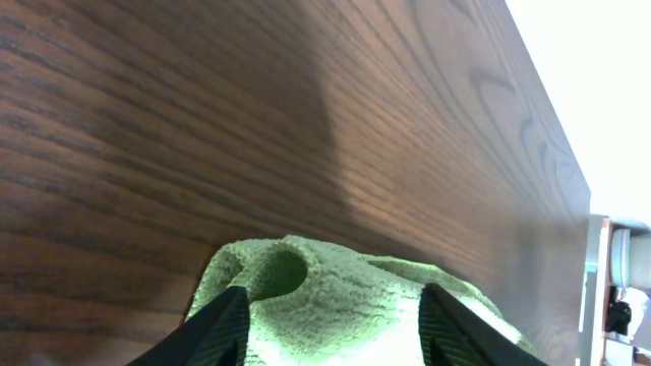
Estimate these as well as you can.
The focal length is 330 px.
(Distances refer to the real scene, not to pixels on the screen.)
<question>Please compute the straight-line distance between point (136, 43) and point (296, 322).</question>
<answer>Just about 9.4 cm.</answer>
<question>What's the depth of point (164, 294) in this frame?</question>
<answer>The depth is 10.5 cm.</answer>
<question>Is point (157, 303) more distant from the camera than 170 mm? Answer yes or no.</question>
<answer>No.</answer>
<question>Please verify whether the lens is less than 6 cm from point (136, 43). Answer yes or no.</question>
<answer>No.</answer>
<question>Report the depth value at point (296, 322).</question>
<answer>Estimated at 9.4 cm.</answer>
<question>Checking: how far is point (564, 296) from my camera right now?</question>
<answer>Its depth is about 58.0 cm.</answer>
